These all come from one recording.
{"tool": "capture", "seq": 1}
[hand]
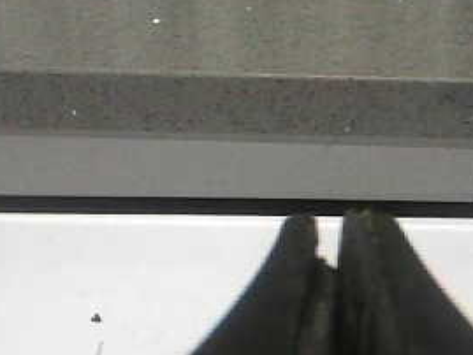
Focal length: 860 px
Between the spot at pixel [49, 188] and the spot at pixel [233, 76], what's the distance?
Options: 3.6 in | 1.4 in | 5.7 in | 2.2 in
5.7 in
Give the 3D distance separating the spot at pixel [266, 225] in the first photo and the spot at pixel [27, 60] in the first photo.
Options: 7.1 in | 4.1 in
7.1 in
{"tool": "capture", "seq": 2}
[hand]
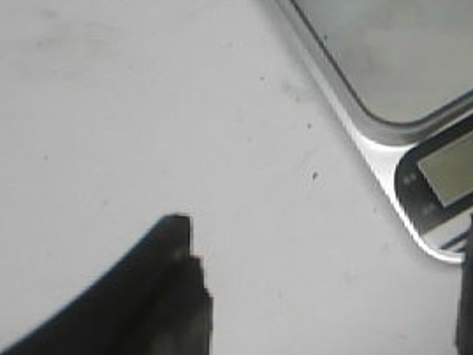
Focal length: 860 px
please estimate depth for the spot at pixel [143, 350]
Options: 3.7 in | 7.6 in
3.7 in
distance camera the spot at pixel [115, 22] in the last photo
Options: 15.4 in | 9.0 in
15.4 in
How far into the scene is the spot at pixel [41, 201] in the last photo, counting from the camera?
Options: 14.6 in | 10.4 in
14.6 in
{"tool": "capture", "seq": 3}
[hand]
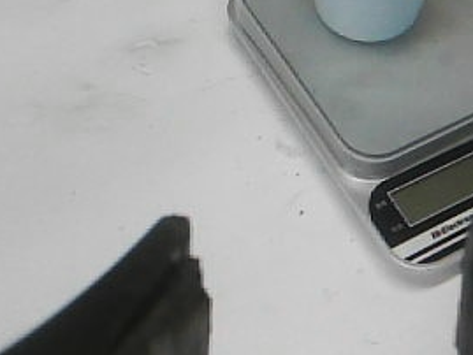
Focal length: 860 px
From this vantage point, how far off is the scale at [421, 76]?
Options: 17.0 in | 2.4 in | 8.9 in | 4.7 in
17.0 in
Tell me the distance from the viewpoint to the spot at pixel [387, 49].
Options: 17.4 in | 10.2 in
17.4 in
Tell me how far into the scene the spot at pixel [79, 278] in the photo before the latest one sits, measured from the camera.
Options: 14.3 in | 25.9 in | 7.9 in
14.3 in
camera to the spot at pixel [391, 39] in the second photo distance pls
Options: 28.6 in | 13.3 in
13.3 in
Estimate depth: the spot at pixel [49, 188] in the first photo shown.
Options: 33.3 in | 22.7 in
22.7 in
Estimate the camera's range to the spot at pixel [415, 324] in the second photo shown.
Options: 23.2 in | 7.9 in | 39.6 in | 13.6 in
13.6 in
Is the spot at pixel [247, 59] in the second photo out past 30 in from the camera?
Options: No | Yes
No
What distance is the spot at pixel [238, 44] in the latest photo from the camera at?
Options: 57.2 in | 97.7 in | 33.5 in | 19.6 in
19.6 in
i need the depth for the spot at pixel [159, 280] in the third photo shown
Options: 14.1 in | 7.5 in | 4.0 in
4.0 in
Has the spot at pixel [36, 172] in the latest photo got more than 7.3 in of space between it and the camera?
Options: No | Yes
Yes
